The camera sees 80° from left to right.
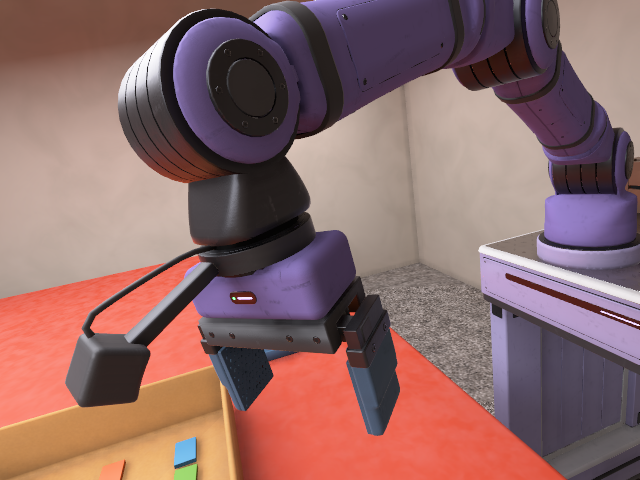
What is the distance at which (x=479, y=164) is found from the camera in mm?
2626

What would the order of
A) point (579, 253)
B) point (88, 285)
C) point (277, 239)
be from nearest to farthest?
point (277, 239) < point (579, 253) < point (88, 285)

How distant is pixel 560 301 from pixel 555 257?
91mm

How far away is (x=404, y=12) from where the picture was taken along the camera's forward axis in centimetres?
27.0

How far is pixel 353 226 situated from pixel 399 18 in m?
3.16

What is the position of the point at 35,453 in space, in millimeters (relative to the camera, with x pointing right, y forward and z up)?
(-560, 745, -420)

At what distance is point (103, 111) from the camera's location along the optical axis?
8.727 ft

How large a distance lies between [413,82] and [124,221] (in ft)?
8.38

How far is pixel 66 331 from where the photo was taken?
145.2cm

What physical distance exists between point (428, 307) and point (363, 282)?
77.5 centimetres

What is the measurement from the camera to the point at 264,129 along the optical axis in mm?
180

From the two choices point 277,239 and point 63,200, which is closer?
point 277,239

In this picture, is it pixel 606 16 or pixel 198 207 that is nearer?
pixel 198 207

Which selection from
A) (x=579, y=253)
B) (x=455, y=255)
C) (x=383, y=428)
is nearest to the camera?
(x=383, y=428)

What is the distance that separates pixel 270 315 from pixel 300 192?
70 mm

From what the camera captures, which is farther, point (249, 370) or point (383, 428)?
point (249, 370)

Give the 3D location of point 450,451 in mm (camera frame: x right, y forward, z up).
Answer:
(228, 662, -370)

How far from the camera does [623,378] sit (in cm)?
123.3

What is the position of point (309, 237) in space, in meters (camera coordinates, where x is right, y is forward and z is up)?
(-0.006, 0.213, 0.001)

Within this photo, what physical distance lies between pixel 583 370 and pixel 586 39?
60.45 inches

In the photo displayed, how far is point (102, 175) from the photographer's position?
8.973 ft

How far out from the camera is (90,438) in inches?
30.38

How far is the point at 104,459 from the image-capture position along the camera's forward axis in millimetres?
757
